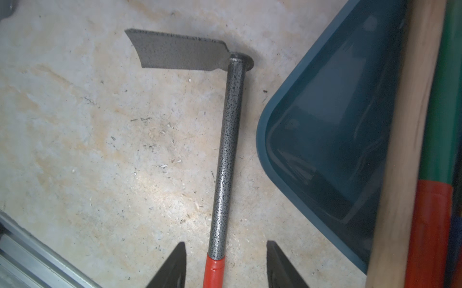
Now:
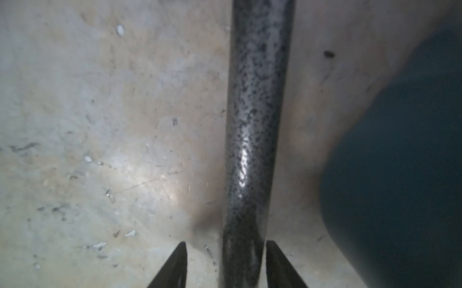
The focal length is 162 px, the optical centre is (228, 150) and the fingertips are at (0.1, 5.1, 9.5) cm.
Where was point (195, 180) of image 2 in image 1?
[210, 138]
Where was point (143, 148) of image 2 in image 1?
[190, 122]
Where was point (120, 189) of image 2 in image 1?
[178, 139]
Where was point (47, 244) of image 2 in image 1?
[142, 163]
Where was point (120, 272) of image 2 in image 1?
[170, 181]
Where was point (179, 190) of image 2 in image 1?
[203, 142]
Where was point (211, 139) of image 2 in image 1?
[218, 121]
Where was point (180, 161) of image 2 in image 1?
[204, 129]
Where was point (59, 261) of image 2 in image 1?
[144, 172]
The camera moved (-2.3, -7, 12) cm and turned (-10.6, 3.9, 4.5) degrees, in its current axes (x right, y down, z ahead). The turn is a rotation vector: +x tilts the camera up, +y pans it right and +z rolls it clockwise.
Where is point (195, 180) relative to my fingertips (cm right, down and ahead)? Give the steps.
Same point in image 1: (210, 138)
Lens distortion: small
Without the rotation = (210, 138) rotated by (10.6, -3.9, -4.5) degrees = (196, 109)
Disparity in y = 109 − 180 = -71 px
Pixels from centre = 109 − 150 = -41 px
Depth = (focal length × move down − pixels from centre × move ahead) / disparity = (162 × (-7) − (-41) × 12) / (-71) = (-1134 − (-492)) / (-71) = -642 / (-71) = 9.0 cm
Right of the camera = (x − centre x) × depth / focal length = (195 − 228) × 9.0 / 162 = -1.8 cm
Down from the camera = (y − centre y) × depth / focal length = (180 − 150) × 9.0 / 162 = 1.7 cm
Offset = (right, down, depth) − fingertips = (-1.8, 1.7, 9.0) − (0.1, 5.1, 9.5) = (-1.9, -3.4, -0.5) cm
Between the fingers? no
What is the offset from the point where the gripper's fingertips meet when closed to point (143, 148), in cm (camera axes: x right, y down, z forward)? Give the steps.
Same point in image 1: (190, 122)
Lens distortion: small, but non-square pixels can throw off triangulation
Depth ≈ 9.0 cm
Right of the camera = (x − centre x) × depth / focal length = (143 − 228) × 9.0 / 162 = -4.7 cm
Down from the camera = (y − centre y) × depth / focal length = (148 − 150) × 9.0 / 162 = -0.1 cm
Offset = (right, down, depth) − fingertips = (-4.7, -0.1, 9.0) − (0.1, 5.1, 9.5) = (-4.8, -5.2, -0.5) cm
Between the fingers? no
